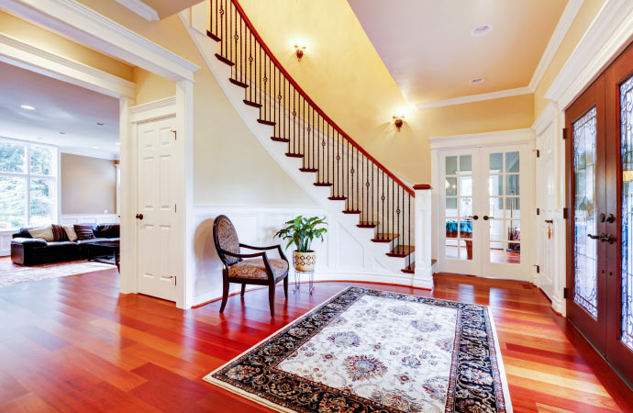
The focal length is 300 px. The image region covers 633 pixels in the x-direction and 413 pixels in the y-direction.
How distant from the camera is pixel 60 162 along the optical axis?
324 inches

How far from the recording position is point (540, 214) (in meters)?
4.04

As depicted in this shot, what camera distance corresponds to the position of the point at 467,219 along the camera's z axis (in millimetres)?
4797

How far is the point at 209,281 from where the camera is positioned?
348 cm

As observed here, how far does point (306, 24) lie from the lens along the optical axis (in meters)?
5.81

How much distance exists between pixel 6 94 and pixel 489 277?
8.01m

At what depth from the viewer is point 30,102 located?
499 centimetres

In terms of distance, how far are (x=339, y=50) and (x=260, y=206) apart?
358 centimetres

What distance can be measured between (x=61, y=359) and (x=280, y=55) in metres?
5.66

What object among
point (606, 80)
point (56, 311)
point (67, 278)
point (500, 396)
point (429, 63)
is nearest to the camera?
point (500, 396)

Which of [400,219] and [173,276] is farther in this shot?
[400,219]

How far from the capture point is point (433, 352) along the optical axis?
2.22 m

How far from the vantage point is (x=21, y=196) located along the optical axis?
24.8 feet

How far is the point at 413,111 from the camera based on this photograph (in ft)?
16.7

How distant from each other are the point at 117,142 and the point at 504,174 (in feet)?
29.8

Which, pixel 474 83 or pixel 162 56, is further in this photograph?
pixel 474 83

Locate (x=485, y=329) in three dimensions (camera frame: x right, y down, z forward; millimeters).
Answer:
(1490, 1086, 2635)

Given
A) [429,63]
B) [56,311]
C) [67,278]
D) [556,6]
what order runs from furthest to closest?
1. [67,278]
2. [429,63]
3. [56,311]
4. [556,6]

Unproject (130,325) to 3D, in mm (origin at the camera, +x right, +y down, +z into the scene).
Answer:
(-1711, 1094, 2758)

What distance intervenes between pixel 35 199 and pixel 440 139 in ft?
32.4

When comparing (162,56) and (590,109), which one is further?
(162,56)

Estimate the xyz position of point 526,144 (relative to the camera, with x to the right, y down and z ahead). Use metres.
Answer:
(3.07, -0.91, 4.39)

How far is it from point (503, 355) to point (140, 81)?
4.66m
